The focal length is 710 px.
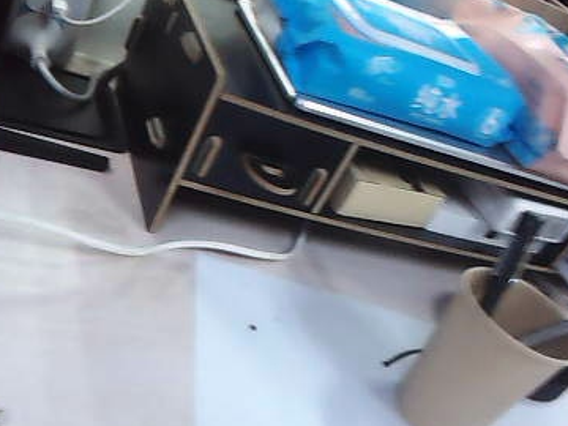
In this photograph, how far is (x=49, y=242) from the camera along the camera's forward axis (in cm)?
42.1

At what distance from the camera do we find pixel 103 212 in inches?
18.47

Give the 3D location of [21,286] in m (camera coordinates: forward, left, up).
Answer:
(0.381, 0.143, -0.040)

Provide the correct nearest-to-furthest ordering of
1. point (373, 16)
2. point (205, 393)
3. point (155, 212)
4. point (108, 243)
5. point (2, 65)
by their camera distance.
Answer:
point (205, 393)
point (108, 243)
point (155, 212)
point (373, 16)
point (2, 65)

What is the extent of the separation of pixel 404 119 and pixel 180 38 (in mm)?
161

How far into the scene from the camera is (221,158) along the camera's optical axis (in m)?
0.454

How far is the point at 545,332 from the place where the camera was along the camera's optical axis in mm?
418

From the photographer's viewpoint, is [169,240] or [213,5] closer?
[169,240]

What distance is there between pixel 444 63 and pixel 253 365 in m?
0.238

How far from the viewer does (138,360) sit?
0.377 m

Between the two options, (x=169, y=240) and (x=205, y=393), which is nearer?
(x=205, y=393)

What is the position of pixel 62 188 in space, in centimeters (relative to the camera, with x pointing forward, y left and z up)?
(47.0, 14.7, 1.6)

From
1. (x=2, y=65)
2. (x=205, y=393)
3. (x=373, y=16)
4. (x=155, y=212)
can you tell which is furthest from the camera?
(x=2, y=65)

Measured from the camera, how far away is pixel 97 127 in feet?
1.777

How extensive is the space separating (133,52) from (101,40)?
0.201 ft

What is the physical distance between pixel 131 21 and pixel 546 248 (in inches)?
15.82

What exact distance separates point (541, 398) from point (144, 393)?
30.9cm

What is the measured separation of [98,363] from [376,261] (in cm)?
28.5

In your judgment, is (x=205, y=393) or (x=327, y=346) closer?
(x=205, y=393)

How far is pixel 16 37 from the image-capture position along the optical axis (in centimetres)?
55.2

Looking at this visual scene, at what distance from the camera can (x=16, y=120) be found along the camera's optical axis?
0.497 metres

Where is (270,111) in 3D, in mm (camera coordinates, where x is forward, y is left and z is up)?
(441, 8, 62)

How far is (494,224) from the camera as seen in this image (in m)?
0.580
